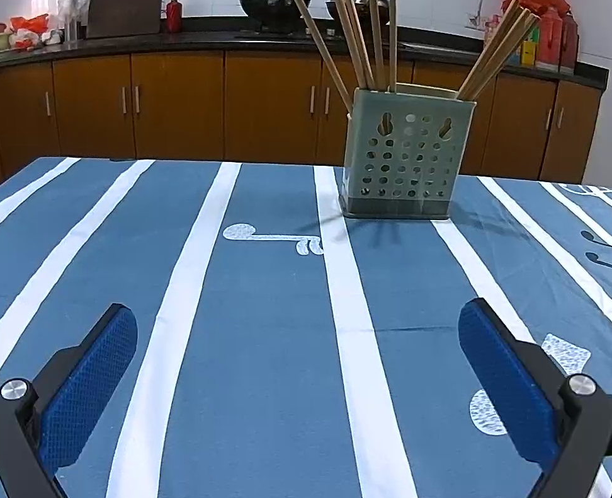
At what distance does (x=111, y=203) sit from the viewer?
414 millimetres

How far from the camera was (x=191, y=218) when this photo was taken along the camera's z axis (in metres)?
0.403

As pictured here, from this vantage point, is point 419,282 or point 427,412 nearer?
point 427,412

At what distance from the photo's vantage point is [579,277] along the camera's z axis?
342 mm

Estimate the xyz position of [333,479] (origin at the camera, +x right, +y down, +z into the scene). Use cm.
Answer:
(1.5, 12.3, 18.1)

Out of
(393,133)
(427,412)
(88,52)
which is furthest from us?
(88,52)

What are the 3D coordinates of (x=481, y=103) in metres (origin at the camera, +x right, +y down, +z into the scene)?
(0.786, -0.619, 1.504)

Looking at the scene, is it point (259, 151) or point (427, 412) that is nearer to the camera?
point (427, 412)

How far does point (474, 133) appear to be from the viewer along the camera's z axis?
1.578m

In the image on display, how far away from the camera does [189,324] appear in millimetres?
270

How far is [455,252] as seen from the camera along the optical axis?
0.379 meters

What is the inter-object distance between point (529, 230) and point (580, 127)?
5.782 ft

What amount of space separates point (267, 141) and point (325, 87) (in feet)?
1.035

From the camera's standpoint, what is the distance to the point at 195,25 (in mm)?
1686

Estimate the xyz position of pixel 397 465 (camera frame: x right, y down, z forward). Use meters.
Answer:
(0.050, 0.121, 0.187)

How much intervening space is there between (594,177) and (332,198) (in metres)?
2.003

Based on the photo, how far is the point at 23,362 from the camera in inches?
8.21

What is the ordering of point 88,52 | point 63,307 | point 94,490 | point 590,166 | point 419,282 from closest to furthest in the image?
point 94,490
point 63,307
point 419,282
point 88,52
point 590,166

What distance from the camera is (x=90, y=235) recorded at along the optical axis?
13.89 inches

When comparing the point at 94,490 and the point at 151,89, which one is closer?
the point at 94,490

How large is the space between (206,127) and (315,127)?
1.438ft

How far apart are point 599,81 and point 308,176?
6.576 ft

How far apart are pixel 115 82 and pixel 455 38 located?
1.780 meters
